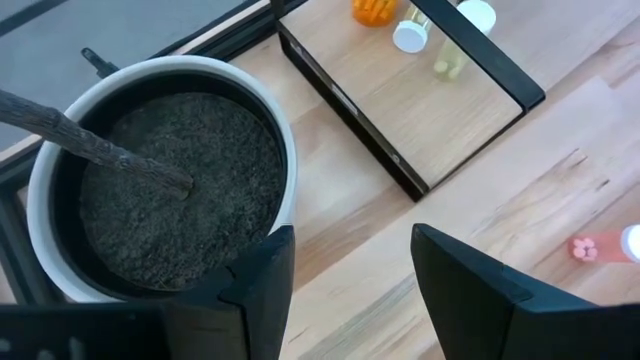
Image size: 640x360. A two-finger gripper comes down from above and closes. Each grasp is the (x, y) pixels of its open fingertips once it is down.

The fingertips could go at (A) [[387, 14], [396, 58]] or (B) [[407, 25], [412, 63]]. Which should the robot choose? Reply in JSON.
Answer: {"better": "B", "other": "blocked"}

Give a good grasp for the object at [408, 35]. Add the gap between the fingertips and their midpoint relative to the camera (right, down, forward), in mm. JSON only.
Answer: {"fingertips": [[396, 17], [417, 73]], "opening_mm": 56, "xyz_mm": [70, -116, 271]}

